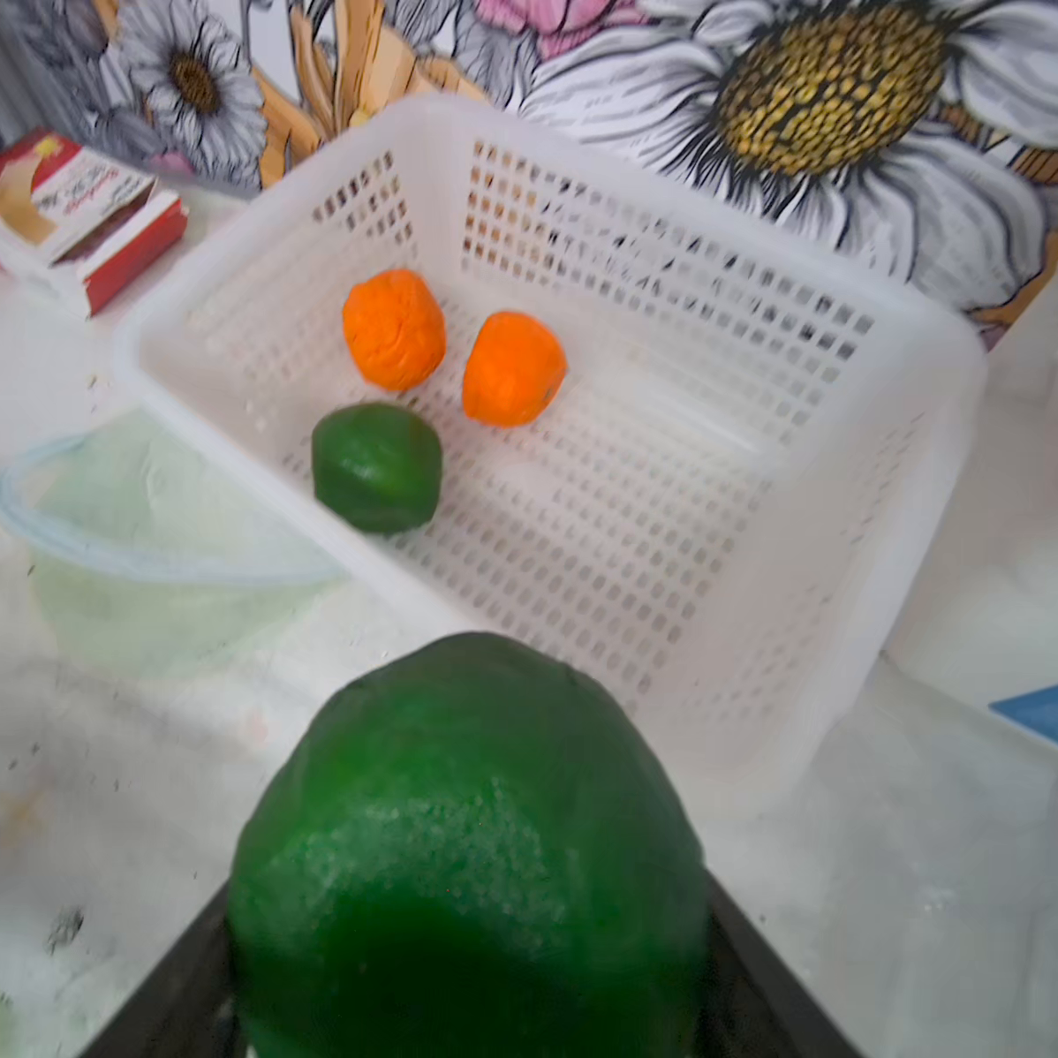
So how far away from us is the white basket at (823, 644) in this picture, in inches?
8.5
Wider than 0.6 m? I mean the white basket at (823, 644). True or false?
false
